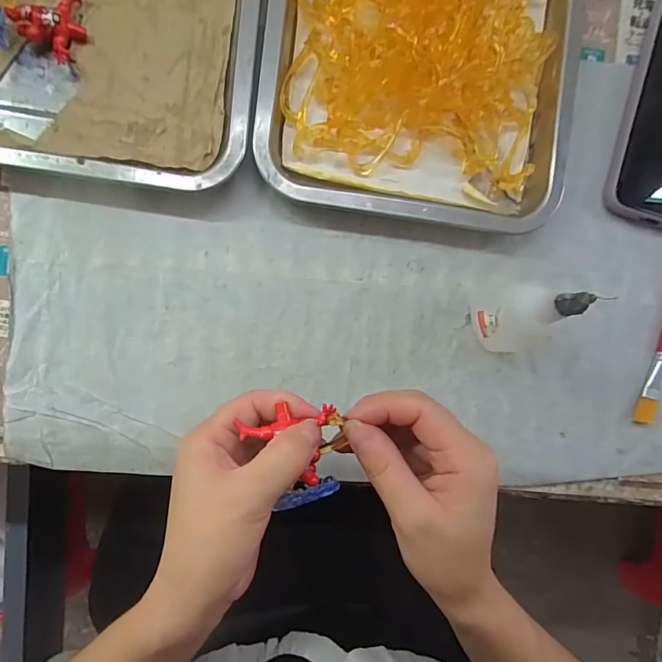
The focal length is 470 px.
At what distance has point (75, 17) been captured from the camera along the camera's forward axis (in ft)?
1.020

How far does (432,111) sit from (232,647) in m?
0.384

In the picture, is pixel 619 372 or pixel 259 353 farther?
pixel 619 372

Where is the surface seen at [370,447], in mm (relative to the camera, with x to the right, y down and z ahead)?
(18, 56, 219)

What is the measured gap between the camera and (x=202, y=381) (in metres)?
0.306

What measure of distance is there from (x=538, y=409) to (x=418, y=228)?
159 mm

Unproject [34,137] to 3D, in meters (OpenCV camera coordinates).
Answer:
(-0.191, -0.122, 0.302)

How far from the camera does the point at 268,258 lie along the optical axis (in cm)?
32.1

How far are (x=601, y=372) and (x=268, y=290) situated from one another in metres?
0.254

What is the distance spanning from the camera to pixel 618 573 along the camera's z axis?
1191 millimetres

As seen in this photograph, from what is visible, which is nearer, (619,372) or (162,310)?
(162,310)

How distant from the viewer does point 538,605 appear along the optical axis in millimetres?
1238

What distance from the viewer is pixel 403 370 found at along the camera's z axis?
0.331m

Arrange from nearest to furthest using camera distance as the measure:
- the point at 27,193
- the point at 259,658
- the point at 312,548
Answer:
the point at 259,658, the point at 27,193, the point at 312,548

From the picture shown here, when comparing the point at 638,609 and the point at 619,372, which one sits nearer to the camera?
the point at 619,372

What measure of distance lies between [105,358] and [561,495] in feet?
1.127

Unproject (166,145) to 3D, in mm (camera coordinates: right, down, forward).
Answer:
(-110, -120, 315)

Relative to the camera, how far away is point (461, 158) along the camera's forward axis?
350 millimetres

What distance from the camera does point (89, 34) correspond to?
1.029 ft

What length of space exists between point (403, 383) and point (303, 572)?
0.530ft

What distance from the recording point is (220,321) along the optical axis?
1.021 feet

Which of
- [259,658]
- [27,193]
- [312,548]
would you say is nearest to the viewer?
[259,658]

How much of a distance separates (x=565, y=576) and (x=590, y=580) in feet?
0.191
